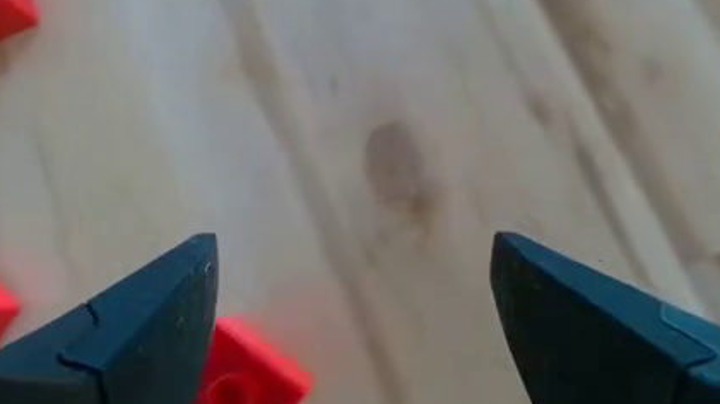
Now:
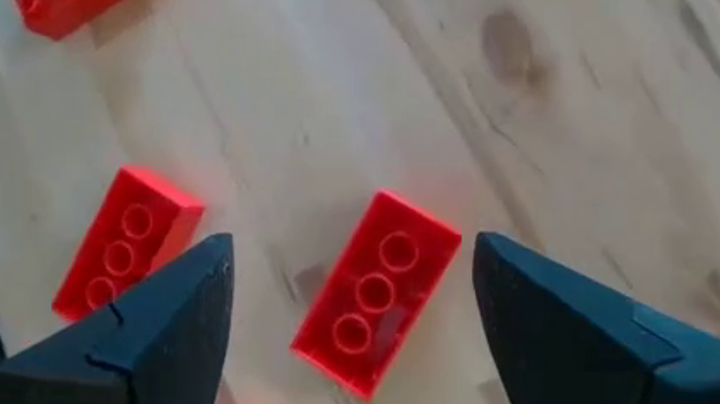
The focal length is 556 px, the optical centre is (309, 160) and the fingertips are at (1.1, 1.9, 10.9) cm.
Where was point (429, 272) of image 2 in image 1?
out of view
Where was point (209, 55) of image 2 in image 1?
[62, 128]
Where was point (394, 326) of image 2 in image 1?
out of view
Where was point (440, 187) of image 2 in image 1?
[298, 320]
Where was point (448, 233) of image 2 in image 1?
[293, 382]
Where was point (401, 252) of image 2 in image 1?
[232, 402]
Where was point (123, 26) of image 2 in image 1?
out of view
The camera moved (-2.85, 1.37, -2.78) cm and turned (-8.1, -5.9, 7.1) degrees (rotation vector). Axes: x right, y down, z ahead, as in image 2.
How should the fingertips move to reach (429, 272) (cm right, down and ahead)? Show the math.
In image 1: out of view, so can't triangulate
Depth by eye ≈ 18.3 cm
Right of the camera = (x - centre x) * depth / focal length = (429 - 309) * 18.3 / 556 = 3.9 cm
Down from the camera = (y - centre y) * depth / focal length = (272 - 160) * 18.3 / 556 = 3.7 cm
From the fingertips = (right, down, depth) - fingertips = (3.9, 3.7, 18.3) - (1.1, 1.9, 10.9) = (2.8, 1.8, 7.4) cm
Between the fingers? no
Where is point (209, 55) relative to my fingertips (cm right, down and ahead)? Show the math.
In image 1: (62, 128)
Lens distortion: small
With the camera's turn undone = (62, 128) rotated by (8.1, 5.9, -7.1) degrees = (118, 78)
Parallax in x = 118 - 209 = -91 px
Pixels from centre = 118 - 309 = -191 px
Depth = (focal length * move right - pixels from centre * move ahead) / parallax = (556 * (-2.85) - (-191) * (-2.78)) / (-91) = (-1584.6 - 530.98) / (-91) = -2115.58 / (-91) = 23.2 cm
Right of the camera = (x - centre x) * depth / focal length = (209 - 309) * 23.2 / 556 = -4.2 cm
Down from the camera = (y - centre y) * depth / focal length = (55 - 160) * 23.2 / 556 = -4.4 cm
From the fingertips = (right, down, depth) - fingertips = (-4.2, -4.4, 23.2) - (1.1, 1.9, 10.9) = (-5.3, -6.3, 12.3) cm
Between the fingers? no
